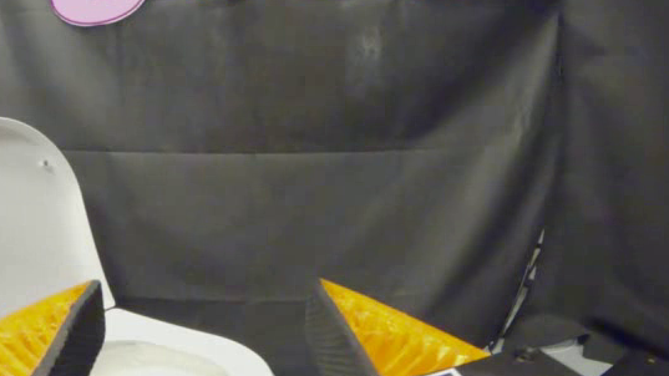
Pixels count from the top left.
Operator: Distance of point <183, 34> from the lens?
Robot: Approx. 69.7 centimeters
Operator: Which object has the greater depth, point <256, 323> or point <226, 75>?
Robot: Point <256, 323>
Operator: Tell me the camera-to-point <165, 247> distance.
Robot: Approx. 78.4 centimeters
